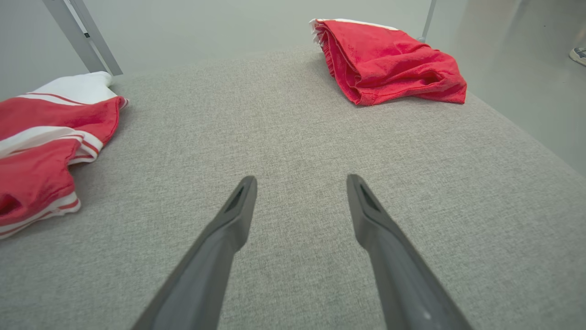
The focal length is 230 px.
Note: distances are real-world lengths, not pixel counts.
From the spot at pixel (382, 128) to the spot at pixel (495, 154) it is 10 centimetres.
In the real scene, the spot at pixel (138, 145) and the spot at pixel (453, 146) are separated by 30 centimetres, point to point.
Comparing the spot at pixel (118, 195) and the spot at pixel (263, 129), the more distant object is the spot at pixel (263, 129).
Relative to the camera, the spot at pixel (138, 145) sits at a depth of 22 centimetres.
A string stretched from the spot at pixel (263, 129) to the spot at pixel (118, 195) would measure 13 centimetres.
